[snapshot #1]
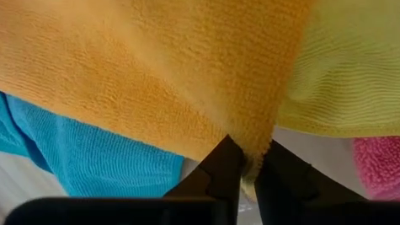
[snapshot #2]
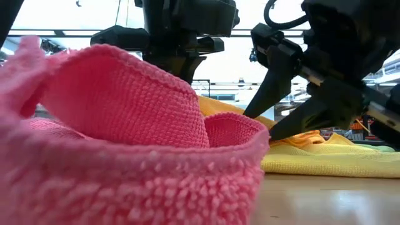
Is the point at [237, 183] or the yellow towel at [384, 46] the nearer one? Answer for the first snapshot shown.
point at [237, 183]
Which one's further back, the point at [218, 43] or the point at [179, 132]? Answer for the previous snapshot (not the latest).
point at [179, 132]
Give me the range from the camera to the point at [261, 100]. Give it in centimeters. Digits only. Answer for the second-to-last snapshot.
9.6
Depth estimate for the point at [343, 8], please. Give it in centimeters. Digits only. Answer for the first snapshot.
10.5
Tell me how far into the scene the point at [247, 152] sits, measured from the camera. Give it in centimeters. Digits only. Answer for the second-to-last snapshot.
9.5
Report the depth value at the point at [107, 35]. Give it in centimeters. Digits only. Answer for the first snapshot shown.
13.1
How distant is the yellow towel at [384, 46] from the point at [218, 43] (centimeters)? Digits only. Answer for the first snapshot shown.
6.7
